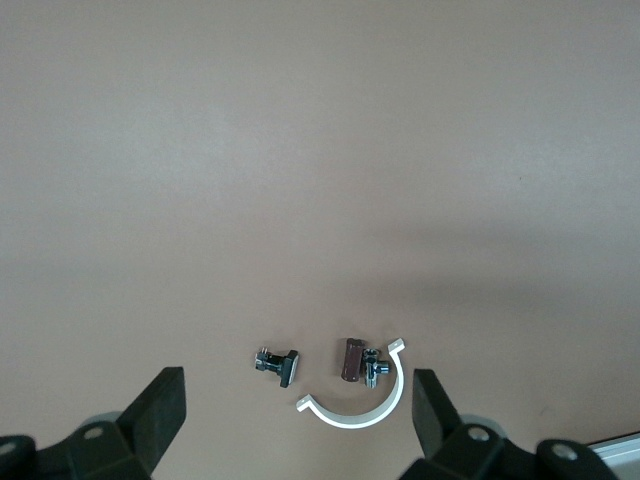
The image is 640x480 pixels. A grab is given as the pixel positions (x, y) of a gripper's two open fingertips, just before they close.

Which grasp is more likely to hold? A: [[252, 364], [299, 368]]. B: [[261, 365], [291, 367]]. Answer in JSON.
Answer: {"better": "A", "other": "too_narrow"}

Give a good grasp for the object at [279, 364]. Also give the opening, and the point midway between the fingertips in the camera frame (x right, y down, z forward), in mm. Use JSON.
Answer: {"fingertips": [[251, 367], [304, 362]], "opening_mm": 86, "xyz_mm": [-71, 192, 615]}

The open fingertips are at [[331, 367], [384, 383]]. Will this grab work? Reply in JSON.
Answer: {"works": true}

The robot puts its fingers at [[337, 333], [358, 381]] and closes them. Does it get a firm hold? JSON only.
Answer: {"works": false, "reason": "slips"}

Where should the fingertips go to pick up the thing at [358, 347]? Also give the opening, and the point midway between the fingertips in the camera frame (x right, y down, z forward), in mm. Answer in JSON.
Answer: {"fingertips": [[337, 359], [389, 376]], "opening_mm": 89, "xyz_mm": [65, 197, 617]}

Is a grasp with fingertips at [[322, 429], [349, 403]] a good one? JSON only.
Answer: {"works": true}

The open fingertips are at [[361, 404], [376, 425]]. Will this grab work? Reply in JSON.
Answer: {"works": true}

